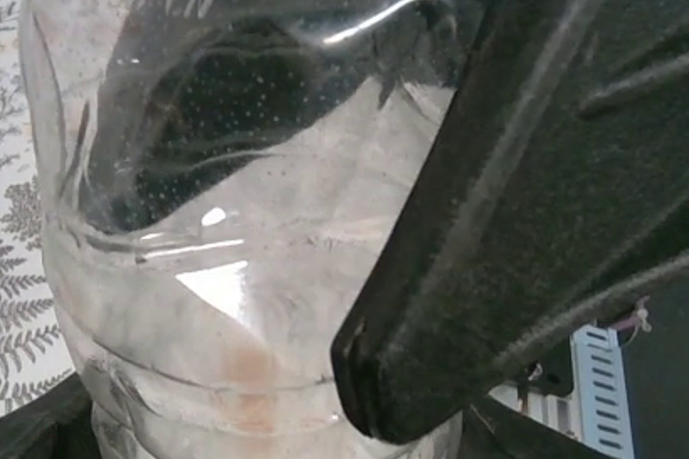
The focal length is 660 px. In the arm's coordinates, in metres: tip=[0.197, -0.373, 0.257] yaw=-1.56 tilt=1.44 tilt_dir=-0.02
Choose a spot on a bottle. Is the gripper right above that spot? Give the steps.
Bottle: pixel (175, 68)
Where the gripper would land: (273, 363)
Error right in the image ≈ -0.030 m
Error up in the image ≈ 0.025 m
Image right, in the arm's axes = (cos(yaw), sin(yaw)) = (cos(-1.56), sin(-1.56)) = (0.011, -1.000)
Image up, in the arm's axes = (-sin(yaw), cos(yaw)) = (1.000, 0.011)
Move = error right × image right + error up × image up = -0.030 × (0.011, -1.000) + 0.025 × (1.000, 0.011) = (0.025, 0.030) m
New position = tip + move = (0.197, -0.373) + (0.025, 0.030) = (0.222, -0.343) m
Distance to move = √(0.025² + 0.030²) = 0.039 m
Lined up (within 0.02 m)? 0.039 ≥ 0.02, so no
